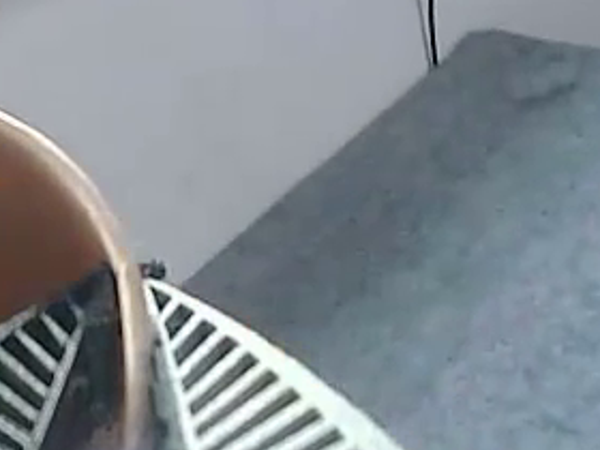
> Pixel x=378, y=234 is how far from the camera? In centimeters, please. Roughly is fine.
57 cm
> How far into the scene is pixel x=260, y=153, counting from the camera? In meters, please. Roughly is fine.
0.60 m
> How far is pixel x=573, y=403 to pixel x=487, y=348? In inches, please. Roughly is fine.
2 in
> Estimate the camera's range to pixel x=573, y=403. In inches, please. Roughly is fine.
17 in
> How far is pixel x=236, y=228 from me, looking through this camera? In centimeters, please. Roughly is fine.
60 cm
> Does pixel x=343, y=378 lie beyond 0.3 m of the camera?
yes
